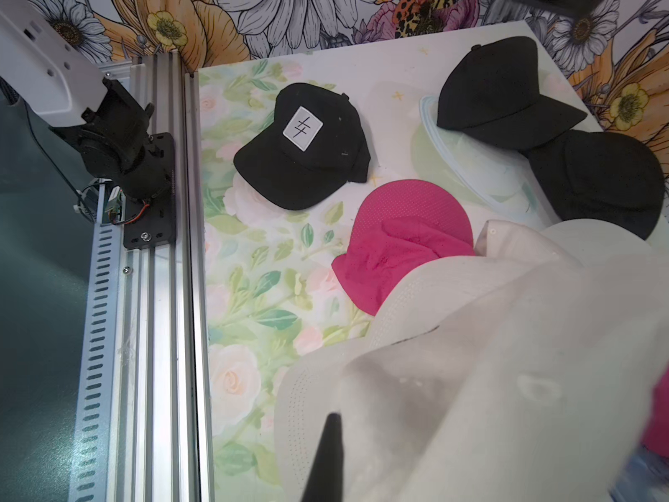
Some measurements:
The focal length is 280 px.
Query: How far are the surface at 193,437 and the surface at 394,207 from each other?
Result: 14.7 in
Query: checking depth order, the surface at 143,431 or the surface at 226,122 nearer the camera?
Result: the surface at 143,431
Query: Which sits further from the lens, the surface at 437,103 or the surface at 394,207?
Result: the surface at 437,103
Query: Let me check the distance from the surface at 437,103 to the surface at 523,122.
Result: 5.9 in
